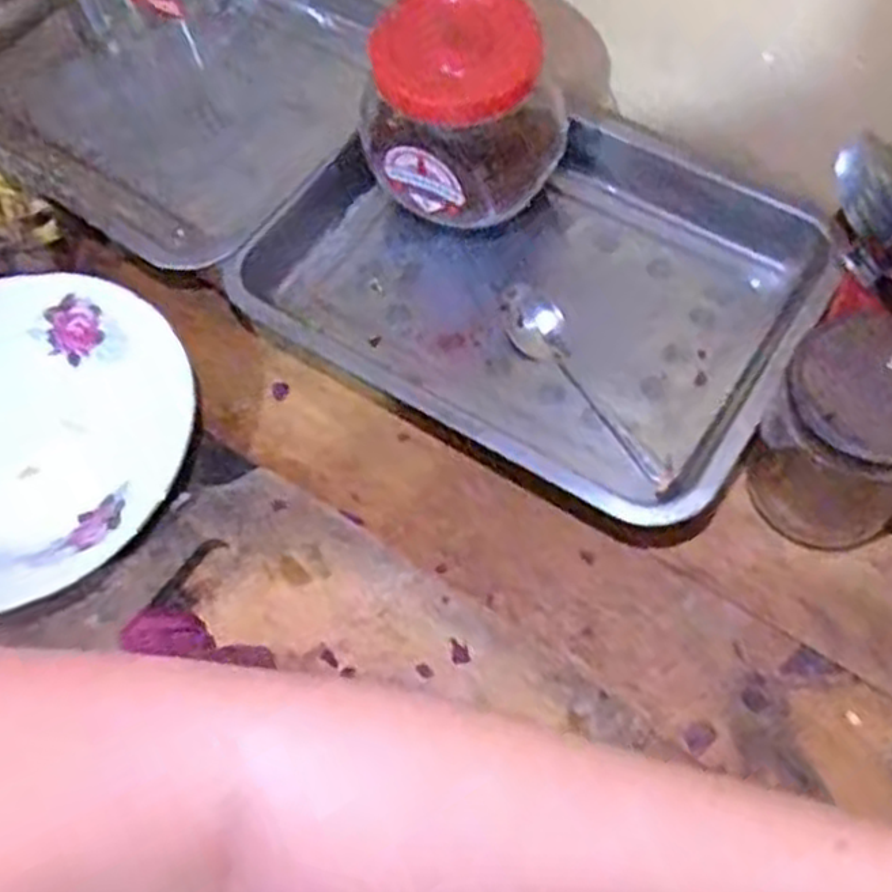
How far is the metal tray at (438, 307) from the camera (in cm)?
62.4
